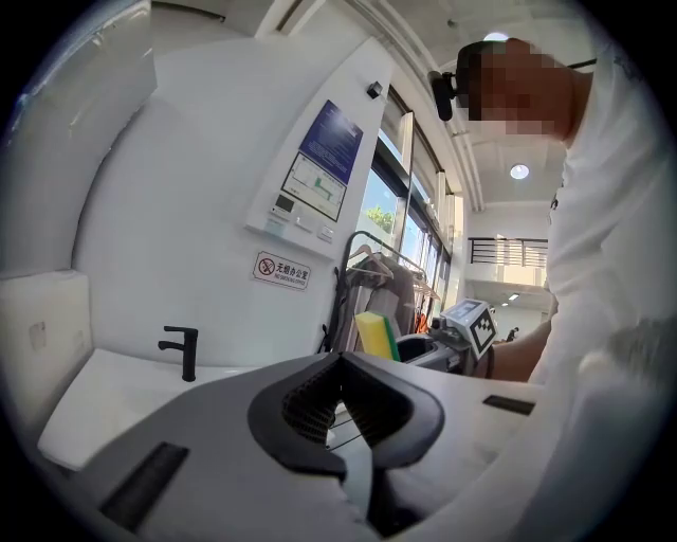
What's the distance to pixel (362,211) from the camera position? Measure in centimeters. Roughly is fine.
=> approximately 145 cm
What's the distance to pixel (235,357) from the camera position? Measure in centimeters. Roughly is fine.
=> approximately 53 cm
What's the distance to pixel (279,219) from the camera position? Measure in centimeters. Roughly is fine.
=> approximately 58 cm
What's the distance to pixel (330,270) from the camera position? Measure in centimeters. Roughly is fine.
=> approximately 79 cm
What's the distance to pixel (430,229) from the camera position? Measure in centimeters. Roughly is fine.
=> approximately 235 cm
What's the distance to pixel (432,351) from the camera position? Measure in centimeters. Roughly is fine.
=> approximately 20 cm
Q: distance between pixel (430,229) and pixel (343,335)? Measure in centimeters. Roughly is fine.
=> approximately 234 cm
